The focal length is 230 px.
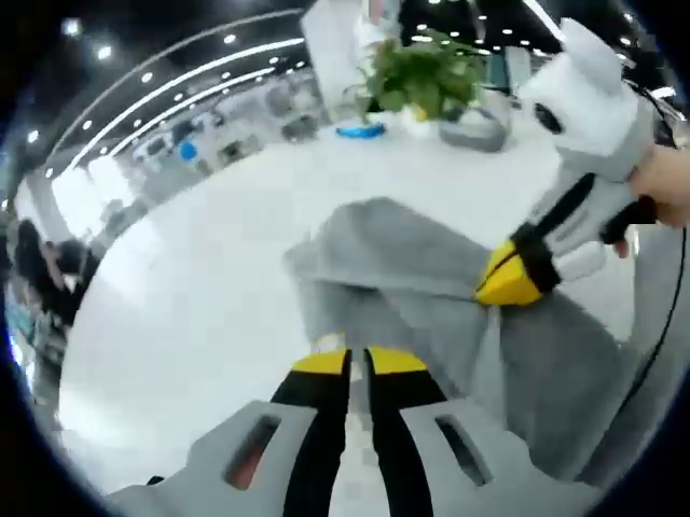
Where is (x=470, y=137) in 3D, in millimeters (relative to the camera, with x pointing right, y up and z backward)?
(270, 263, -430)

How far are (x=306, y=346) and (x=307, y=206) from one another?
0.824 ft

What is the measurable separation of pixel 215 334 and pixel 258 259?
11.7cm

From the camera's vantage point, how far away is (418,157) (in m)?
0.455

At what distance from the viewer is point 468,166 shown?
0.381 metres

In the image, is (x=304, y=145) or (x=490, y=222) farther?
(x=304, y=145)

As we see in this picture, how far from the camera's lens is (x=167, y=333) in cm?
20.5

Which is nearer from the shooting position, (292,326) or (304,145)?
(292,326)

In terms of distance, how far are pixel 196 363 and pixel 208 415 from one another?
2.41 inches

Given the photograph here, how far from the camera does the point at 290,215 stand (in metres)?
0.357

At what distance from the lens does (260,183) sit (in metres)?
0.544

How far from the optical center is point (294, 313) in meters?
0.203

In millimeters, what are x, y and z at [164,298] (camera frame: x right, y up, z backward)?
(-294, -74, -261)

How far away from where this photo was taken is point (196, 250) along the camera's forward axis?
1.147 ft

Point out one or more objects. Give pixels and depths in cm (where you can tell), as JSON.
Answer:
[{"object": "white table", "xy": [194, 302], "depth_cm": 24.2}, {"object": "potted plant", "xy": [421, 70]}, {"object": "grey towel", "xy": [431, 270]}]

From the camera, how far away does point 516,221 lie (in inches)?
9.26

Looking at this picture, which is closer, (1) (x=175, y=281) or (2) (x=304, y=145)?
(1) (x=175, y=281)

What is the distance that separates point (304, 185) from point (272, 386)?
0.387 meters
